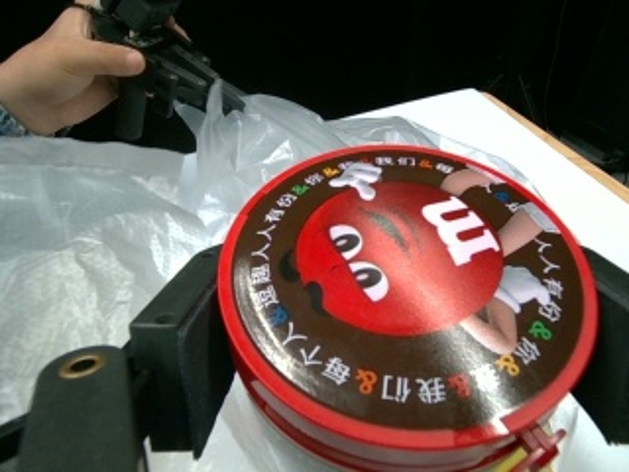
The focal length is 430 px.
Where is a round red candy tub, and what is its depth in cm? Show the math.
Pixel: (407, 295)
Edges: (223, 307), (594, 307)
Size in the image = 594 - 223 = 371 px
Physical size: about 6.4 cm
Depth = focal length * physical size / size in the image = 430 * 6.4 / 371 = 7.4 cm
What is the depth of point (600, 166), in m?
1.560
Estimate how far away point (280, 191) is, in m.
0.090
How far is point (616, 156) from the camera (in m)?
1.541
